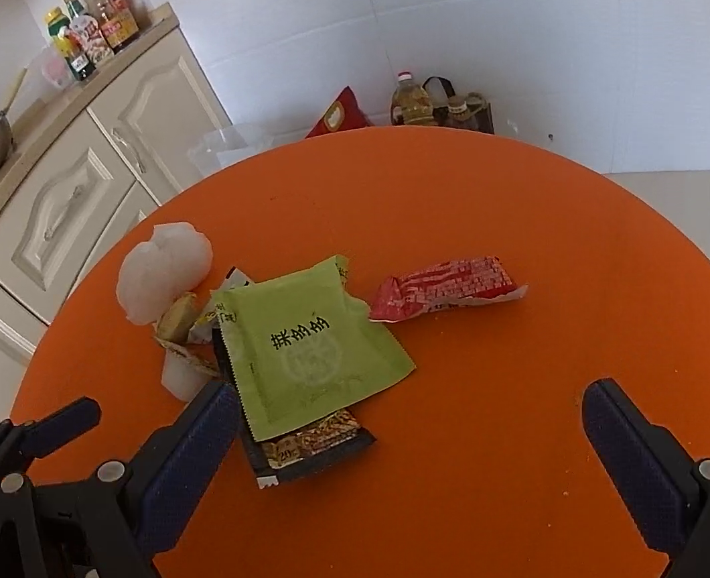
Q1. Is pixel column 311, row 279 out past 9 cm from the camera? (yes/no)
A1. yes

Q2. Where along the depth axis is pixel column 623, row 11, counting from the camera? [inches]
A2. 26 in

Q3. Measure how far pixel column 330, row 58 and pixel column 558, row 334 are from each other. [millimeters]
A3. 1050 mm

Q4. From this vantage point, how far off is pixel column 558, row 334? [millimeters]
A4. 176 mm

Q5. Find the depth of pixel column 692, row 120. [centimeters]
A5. 84 cm

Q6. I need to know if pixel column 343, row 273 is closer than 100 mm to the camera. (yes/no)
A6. no

